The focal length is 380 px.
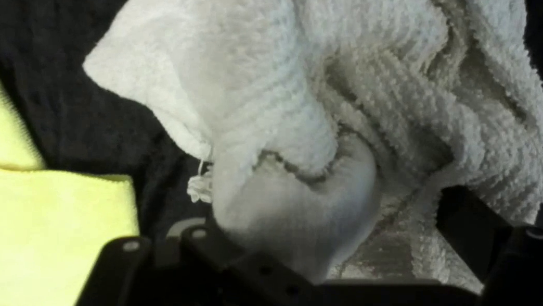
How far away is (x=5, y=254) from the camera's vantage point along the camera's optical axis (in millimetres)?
232

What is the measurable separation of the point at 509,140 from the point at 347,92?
2.20 inches

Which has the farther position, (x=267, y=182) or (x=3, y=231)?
(x=3, y=231)

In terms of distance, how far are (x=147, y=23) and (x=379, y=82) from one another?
8.3 centimetres

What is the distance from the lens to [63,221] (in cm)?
22.1

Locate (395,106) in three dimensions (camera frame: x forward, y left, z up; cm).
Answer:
(13.0, -4.2, 1.6)

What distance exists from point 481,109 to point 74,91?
18.9cm

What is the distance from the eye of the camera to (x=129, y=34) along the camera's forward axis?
135mm

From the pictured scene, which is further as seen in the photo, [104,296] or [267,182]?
[267,182]

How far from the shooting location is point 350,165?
13.3cm

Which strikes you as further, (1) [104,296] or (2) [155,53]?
(2) [155,53]

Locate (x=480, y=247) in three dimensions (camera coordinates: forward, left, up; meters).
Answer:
(0.132, -0.071, -0.032)

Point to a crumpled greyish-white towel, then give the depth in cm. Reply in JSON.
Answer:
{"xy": [337, 58], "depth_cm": 13.0}

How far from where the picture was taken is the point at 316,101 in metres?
0.130

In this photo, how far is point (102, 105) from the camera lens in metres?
0.201

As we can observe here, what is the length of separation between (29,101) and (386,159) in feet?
0.611

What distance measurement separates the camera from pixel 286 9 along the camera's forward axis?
0.385ft

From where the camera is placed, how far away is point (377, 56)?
0.128 m
